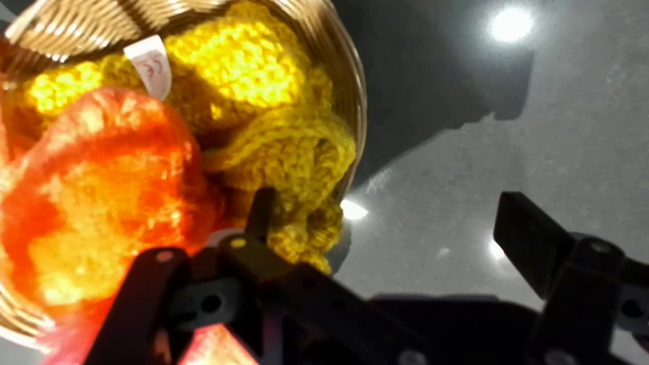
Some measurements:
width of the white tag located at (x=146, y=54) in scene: 0.013 m
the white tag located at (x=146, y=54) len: 0.022 m
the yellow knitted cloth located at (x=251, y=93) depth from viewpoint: 0.167 m
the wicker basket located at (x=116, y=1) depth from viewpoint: 0.184 m
